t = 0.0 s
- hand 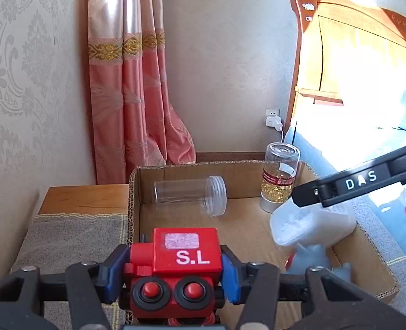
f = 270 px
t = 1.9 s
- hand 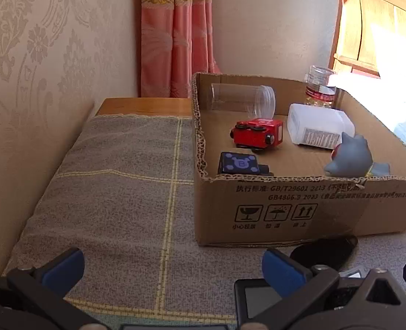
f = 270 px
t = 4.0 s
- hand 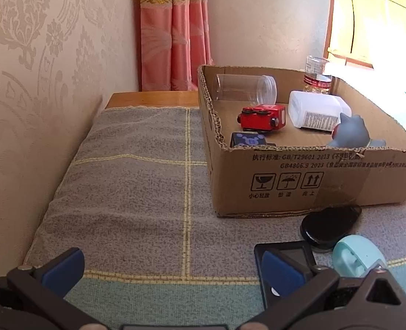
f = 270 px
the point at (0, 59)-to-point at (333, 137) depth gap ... 143 millimeters
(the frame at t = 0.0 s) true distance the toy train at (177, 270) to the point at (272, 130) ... 1519 millimeters
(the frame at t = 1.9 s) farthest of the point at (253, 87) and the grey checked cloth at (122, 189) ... the point at (253, 87)
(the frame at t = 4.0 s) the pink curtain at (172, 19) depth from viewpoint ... 776 millimeters
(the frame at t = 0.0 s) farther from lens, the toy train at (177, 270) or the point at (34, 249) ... the point at (34, 249)
